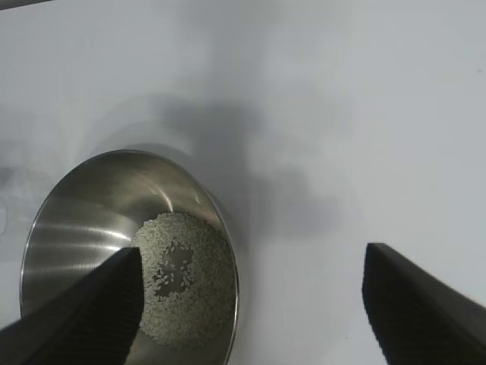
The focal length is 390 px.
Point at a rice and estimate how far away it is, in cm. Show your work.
Location: (186, 255)
Opposite edges: (178, 213), (192, 347)
Span in pixels = sqrt((192 - 178)^2 + (347 - 213)^2) = 135 px
True span ≈ 11.5 cm
Distance = focal length * true span / span in pixels = 390 * 11.5 / 135 = 33.2 cm
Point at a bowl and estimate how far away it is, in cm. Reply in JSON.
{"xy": [89, 217], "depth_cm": 33.7}
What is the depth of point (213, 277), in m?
0.341
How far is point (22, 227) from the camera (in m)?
0.435
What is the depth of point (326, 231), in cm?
32.1
